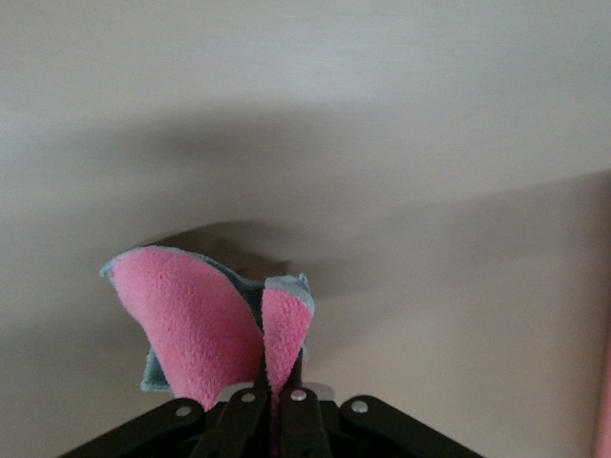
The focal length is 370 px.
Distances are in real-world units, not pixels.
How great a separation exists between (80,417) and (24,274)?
121 mm

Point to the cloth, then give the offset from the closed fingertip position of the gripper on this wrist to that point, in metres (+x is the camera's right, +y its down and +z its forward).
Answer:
(201, 329), offset (-0.036, -0.016, 0.000)

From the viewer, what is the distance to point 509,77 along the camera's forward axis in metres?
0.226

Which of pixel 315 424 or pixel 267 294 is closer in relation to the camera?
pixel 315 424

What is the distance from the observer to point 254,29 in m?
0.207

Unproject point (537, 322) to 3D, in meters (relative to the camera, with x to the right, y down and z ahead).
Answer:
(0.178, 0.071, 0.284)

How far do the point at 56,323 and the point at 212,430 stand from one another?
0.219 m

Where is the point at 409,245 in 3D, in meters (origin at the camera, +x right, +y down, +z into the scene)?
(0.070, 0.011, 0.256)

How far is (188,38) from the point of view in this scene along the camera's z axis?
20.6 centimetres

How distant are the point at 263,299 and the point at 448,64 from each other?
0.586 ft

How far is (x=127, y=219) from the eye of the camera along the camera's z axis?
235 millimetres

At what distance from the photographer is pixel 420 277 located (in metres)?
0.264

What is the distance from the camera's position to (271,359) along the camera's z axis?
0.446 feet

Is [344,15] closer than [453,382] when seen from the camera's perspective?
Yes

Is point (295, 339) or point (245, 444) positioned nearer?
point (245, 444)

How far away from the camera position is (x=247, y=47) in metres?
0.210

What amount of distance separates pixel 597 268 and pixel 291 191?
0.772 feet

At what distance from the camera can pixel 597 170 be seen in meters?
0.249
